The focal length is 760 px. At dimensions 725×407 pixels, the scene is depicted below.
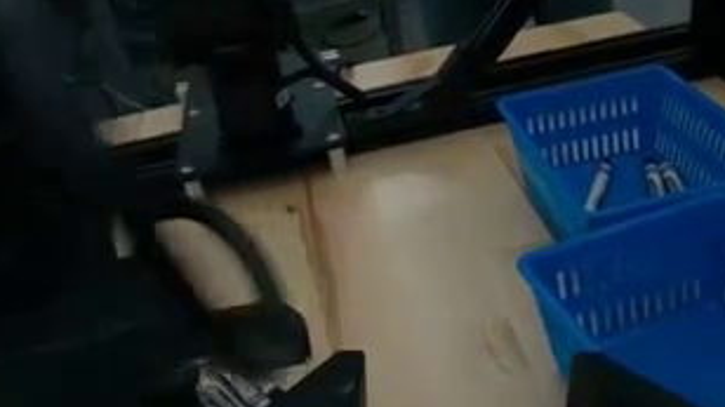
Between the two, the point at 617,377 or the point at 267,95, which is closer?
the point at 617,377

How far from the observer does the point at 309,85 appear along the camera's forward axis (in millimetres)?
630

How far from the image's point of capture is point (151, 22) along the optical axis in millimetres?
508

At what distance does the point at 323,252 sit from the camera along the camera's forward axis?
1.561ft

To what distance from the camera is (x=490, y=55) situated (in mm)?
573

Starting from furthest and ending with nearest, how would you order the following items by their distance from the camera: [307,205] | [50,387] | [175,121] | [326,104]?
[175,121]
[326,104]
[307,205]
[50,387]

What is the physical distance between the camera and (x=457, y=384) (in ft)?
1.17

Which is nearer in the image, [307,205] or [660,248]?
[660,248]

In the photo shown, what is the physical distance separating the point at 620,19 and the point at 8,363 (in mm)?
676

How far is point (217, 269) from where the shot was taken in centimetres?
48.1

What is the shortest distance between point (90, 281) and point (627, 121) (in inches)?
14.76

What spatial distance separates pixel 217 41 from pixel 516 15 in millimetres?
212

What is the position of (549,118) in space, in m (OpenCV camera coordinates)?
(0.121, -0.054, 0.489)

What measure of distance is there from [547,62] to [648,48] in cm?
8.5

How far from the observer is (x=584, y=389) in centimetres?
9.6

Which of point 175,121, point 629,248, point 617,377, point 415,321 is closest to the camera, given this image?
point 617,377

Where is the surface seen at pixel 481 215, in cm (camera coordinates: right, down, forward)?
(7.6, 0.8, 48.2)

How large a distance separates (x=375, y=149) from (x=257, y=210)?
0.11m

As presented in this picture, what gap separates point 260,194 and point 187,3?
0.454ft

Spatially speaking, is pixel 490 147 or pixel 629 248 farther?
pixel 490 147

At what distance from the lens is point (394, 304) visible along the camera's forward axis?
0.42m

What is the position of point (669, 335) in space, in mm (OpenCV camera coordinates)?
(148, 63, 355)

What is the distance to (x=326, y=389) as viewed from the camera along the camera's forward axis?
8.9cm
